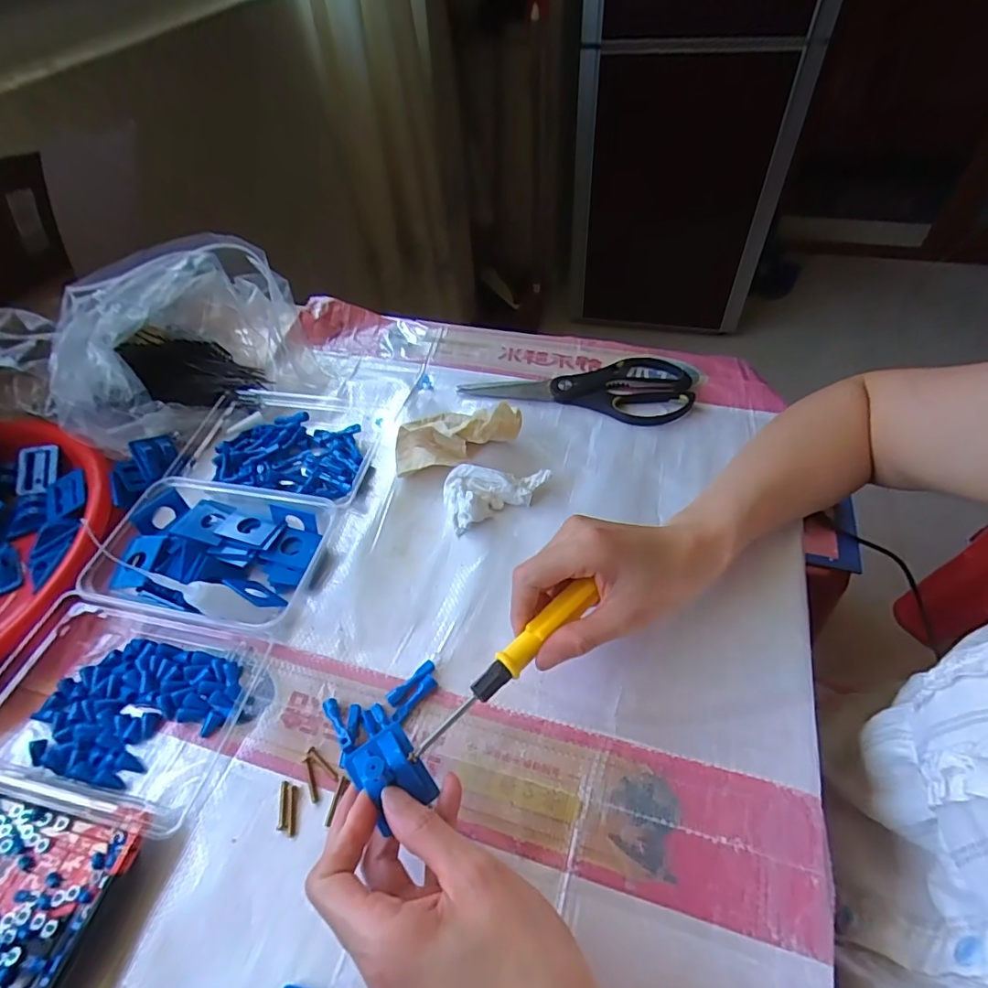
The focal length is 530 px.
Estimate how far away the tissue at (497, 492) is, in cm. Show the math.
Opposite edges: (447, 516), (550, 472)
Real size ≈ 9.3 cm
Size in pixels = √((550 − 447)² + (516 − 472)²) = 112 px
Depth = focal length × real size ÷ size in pixels = 530 × 9.3 ÷ 112 = 44.0 cm
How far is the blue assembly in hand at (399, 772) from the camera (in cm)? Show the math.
Opposite edges: (342, 754), (391, 834)
Real size ≈ 4.9 cm
Size in pixels = √((391 − 342)² + (834 − 754)²) = 94 px
Depth = focal length × real size ÷ size in pixels = 530 × 4.9 ÷ 94 = 27.6 cm
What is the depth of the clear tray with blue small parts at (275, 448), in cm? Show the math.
Opposite edges: (193, 433), (371, 463)
Real size ≈ 16.6 cm
Size in pixels = √((371 − 193)² + (463 − 433)²) = 181 px
Depth = focal length × real size ÷ size in pixels = 530 × 16.6 ÷ 181 = 48.6 cm
